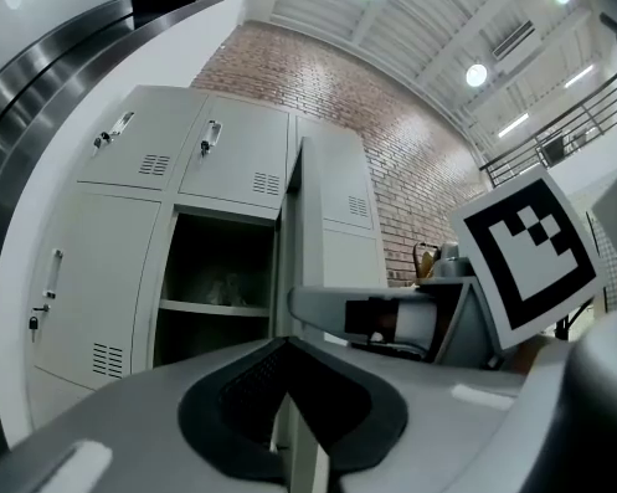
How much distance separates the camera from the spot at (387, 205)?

1.342 meters.

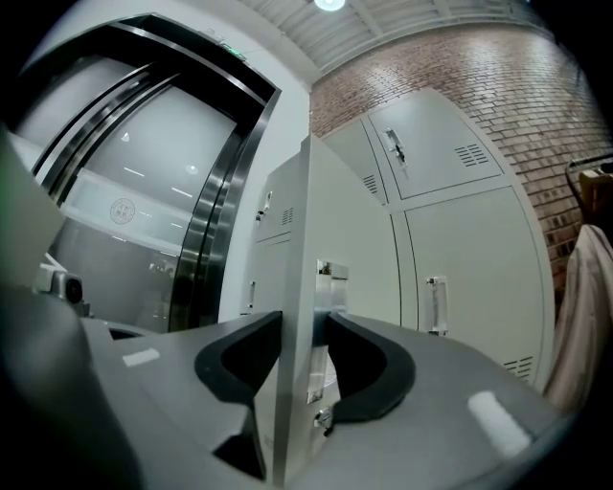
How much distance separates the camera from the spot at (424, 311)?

0.200 meters.

